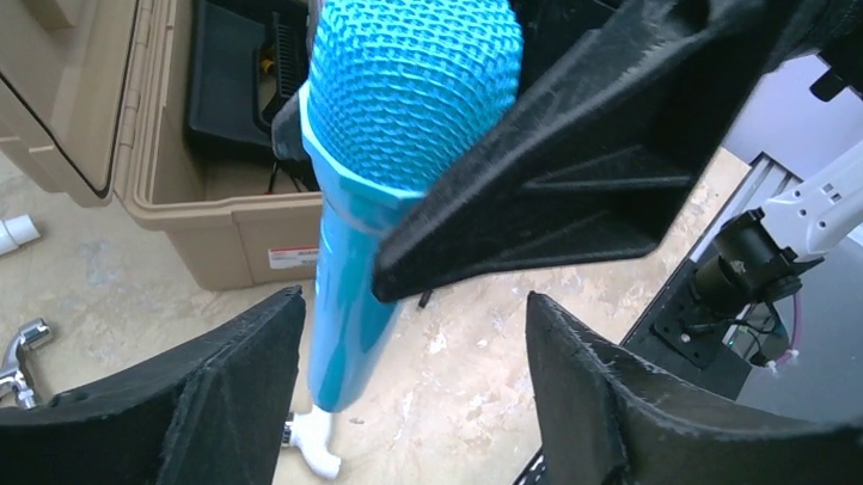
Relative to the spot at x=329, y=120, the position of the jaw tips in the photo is lower.
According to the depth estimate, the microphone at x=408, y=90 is 9 cm from the camera.
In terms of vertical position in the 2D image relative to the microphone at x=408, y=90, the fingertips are further down.
